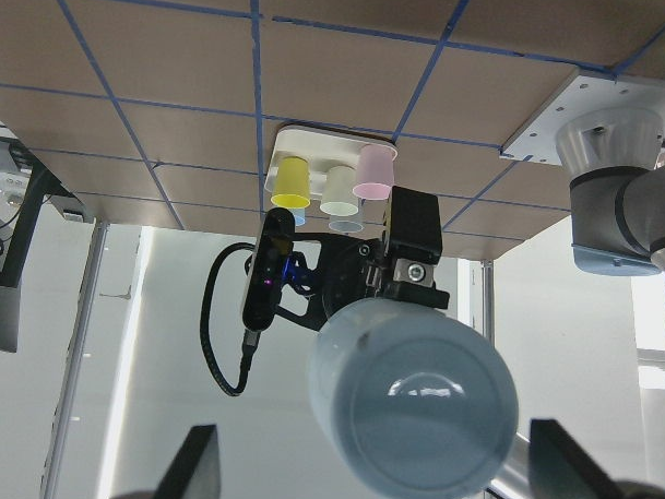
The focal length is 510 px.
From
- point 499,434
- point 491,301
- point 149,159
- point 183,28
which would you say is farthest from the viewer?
point 491,301

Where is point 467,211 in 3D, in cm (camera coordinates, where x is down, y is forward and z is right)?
(-9.0, 120.2, 32.0)

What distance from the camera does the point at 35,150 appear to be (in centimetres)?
104.6

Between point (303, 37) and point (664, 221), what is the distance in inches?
19.96

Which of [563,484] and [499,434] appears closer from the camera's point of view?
[563,484]

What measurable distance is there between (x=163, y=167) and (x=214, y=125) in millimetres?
252

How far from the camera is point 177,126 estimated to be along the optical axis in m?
0.905

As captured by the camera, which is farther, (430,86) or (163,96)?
(163,96)

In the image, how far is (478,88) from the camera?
2.422ft

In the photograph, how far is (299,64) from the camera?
0.714 metres

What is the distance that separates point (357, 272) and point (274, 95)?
532 mm

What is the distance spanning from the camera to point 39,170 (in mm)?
1203

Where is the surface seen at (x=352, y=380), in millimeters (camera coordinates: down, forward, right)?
(41, 157, 6)

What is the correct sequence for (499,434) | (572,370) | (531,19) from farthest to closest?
(572,370) > (531,19) > (499,434)

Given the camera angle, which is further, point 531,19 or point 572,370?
point 572,370

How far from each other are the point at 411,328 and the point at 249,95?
70.5cm

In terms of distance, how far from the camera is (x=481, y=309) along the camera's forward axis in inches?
66.17

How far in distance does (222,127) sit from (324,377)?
791mm

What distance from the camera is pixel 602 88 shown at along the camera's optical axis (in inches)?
27.52

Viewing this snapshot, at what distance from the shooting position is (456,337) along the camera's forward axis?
6.41 inches

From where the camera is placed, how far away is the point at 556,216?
1193mm

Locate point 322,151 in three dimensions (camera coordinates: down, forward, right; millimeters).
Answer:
(-185, 955, -19)

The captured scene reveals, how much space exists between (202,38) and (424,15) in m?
0.290
